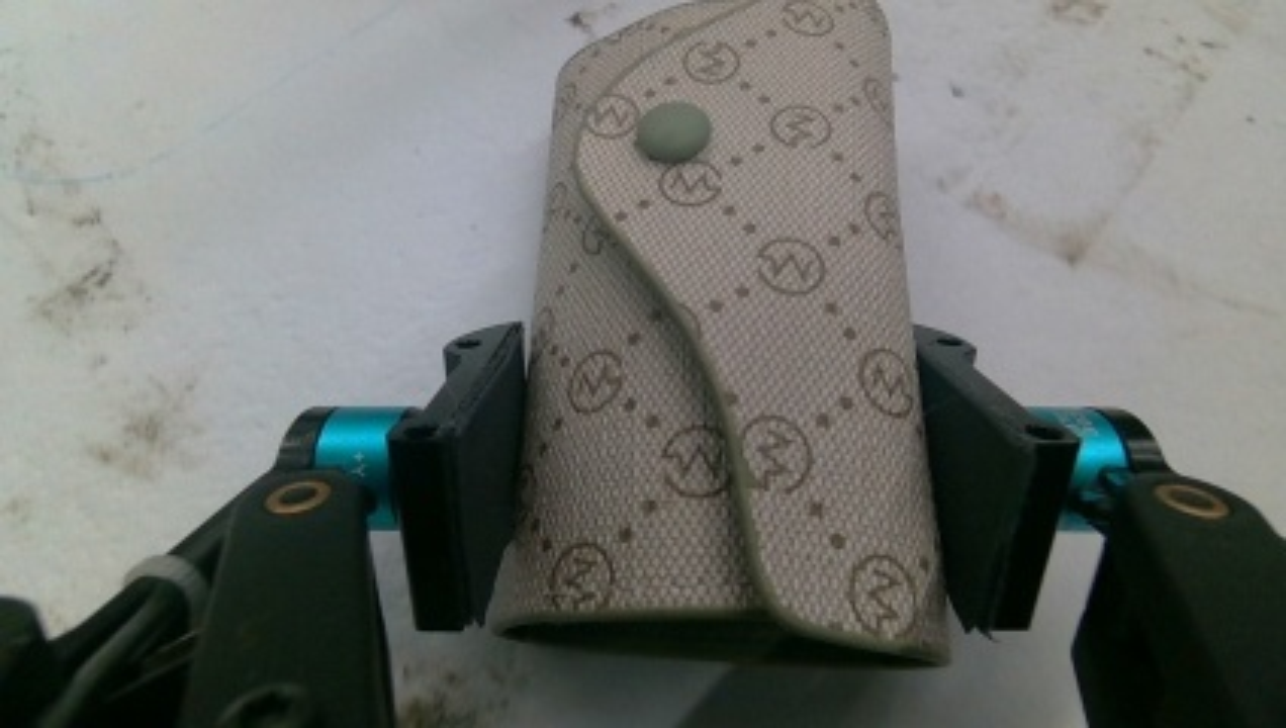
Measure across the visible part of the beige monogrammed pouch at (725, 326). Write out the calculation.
True size ≈ 5.1 cm
Opposite edges: (534, 321), (907, 332)
Size in pixels = √((907 - 534)² + (332 - 321)²) = 373 px
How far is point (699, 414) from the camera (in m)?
0.08
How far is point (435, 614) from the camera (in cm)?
7.5
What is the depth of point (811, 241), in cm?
8.6
